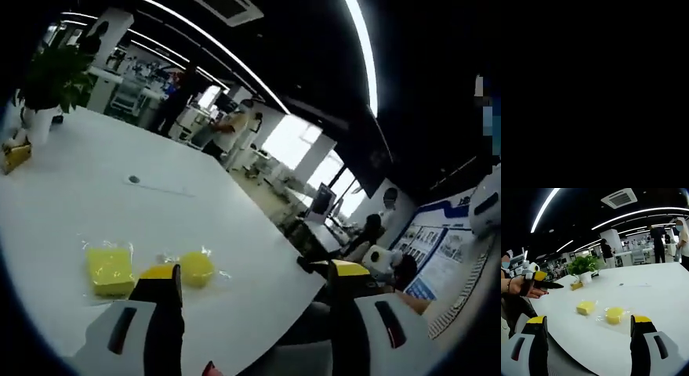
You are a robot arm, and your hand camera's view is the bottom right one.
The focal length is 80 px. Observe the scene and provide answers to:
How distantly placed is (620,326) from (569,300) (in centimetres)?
51.3

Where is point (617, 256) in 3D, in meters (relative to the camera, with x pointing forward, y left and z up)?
(3.400, -1.015, 1.132)

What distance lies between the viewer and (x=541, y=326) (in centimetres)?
7.2

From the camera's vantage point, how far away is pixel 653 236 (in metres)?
1.854

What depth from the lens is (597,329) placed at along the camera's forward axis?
1.048ft

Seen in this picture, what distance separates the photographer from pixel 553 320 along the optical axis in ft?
1.464

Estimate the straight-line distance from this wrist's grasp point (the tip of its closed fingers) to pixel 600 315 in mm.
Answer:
306

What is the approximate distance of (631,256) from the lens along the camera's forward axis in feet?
9.795

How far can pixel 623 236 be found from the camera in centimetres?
553.8

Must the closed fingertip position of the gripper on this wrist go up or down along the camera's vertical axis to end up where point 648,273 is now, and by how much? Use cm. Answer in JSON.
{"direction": "up", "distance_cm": 13.2}

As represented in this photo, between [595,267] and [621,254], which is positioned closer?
[595,267]

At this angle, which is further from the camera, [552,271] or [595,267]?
[552,271]

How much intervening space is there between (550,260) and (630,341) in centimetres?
667.9

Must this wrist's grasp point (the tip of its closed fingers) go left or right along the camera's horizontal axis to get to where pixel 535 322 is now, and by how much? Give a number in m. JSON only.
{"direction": "left", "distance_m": 0.075}

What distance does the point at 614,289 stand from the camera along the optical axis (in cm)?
63.5

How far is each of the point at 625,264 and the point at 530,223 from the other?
3898 mm

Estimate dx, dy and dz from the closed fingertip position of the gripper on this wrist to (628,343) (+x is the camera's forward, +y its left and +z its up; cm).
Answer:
(8.2, -11.9, -15.9)

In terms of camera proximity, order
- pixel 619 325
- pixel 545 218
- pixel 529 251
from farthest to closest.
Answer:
pixel 529 251, pixel 545 218, pixel 619 325

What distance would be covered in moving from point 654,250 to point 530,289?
10.944 ft

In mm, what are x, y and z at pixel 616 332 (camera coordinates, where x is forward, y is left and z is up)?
(275, -88, -200)

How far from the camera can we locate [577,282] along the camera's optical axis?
892mm

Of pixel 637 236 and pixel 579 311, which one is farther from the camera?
pixel 637 236

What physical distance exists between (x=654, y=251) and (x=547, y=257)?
667.8cm

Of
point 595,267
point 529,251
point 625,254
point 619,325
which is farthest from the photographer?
point 529,251

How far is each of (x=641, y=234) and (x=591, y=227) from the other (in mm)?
3932

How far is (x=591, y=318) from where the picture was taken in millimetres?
399

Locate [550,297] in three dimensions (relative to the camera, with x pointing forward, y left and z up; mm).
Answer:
(889, 531, -186)
